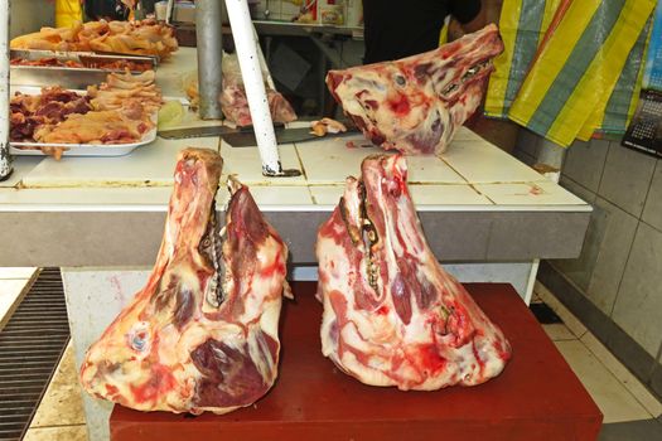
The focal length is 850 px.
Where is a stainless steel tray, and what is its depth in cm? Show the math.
Location: (67, 72)
Edges: (10, 72), (155, 63)
Apparent span = √((155 − 10)² + (72 − 63)²) = 145 px
Real span ≈ 45.5 cm
Distance = focal length × real span / apparent span = 850 × 45.5 / 145 = 266.7 cm
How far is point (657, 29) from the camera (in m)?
2.74
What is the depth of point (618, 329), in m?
3.12
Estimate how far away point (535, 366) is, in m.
1.57
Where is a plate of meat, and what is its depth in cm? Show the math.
Location: (86, 117)
Edges: (11, 127), (158, 108)
Apparent span = √((158 − 11)² + (127 − 108)²) = 148 px
Real span ≈ 33.2 cm
Distance = focal length × real span / apparent span = 850 × 33.2 / 148 = 190.7 cm
